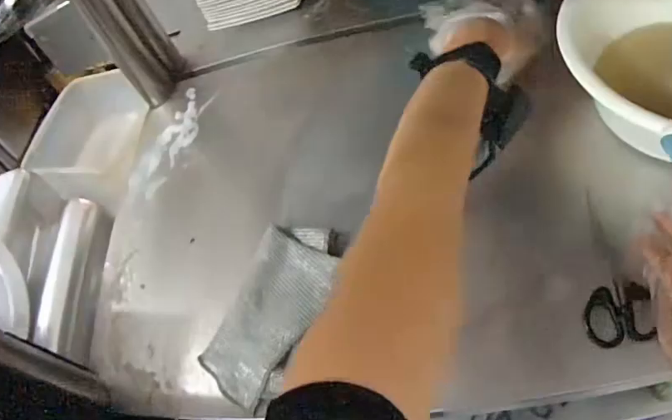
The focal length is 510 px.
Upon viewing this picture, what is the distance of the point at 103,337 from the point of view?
1.792ft

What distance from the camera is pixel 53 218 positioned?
948 mm

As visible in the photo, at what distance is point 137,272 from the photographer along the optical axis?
56.7 cm

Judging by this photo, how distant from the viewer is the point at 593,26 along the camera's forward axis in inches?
18.30

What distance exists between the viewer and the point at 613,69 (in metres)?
0.45

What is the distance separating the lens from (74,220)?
81.4 centimetres

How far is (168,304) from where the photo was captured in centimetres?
53.3

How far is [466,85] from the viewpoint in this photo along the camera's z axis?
346 millimetres
